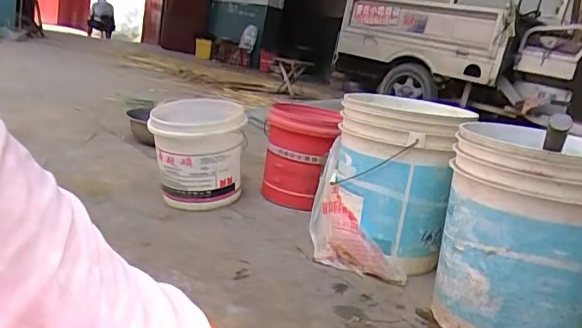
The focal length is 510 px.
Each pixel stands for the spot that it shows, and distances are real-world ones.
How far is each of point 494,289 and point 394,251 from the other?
0.292 m

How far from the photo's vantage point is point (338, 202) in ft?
3.956

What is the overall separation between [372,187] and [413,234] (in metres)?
0.142

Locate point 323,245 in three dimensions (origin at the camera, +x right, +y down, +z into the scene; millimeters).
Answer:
(79, 196, 1225)

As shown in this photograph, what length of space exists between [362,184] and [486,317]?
39.0 centimetres

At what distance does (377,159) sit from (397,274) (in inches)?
10.41

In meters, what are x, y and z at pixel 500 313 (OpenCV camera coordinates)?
(0.350, 0.249, 0.848)

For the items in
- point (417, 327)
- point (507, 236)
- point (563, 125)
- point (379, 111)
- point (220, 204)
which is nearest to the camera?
point (563, 125)

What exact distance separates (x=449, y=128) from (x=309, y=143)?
492mm

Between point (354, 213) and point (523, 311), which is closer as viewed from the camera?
point (523, 311)

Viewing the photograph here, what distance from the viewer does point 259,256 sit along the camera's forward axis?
49.07 inches

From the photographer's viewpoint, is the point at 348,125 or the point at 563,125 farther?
the point at 348,125

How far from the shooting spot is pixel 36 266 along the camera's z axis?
5.94 inches

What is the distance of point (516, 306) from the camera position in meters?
0.828

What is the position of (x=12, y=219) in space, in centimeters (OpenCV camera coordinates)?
(-8.1, 1.6, 14.7)

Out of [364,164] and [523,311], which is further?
[364,164]

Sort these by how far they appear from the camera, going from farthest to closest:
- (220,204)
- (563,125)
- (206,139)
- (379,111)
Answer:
(220,204) > (206,139) > (379,111) > (563,125)

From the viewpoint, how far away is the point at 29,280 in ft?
0.487

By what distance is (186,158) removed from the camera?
4.474 feet

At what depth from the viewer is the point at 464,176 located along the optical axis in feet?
2.912

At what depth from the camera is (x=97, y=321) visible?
0.161 m

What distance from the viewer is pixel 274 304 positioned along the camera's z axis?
3.443 feet

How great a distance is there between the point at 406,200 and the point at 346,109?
25.2cm
